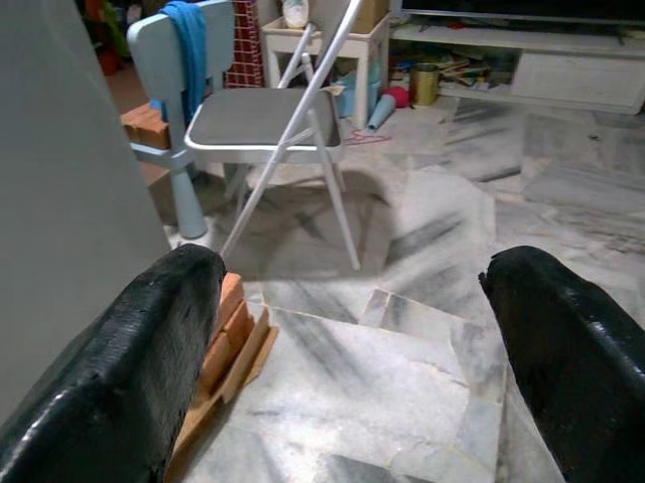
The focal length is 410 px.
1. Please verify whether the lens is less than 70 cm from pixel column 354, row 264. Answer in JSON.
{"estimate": false}
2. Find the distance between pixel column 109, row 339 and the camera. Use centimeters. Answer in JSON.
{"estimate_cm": 6.0}
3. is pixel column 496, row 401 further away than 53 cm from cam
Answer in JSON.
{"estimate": true}
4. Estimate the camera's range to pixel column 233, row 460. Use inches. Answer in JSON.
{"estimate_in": 32.0}
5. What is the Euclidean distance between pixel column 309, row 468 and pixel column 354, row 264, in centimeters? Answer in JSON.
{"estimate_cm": 54.9}
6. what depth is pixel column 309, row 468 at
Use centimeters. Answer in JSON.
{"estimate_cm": 80.0}
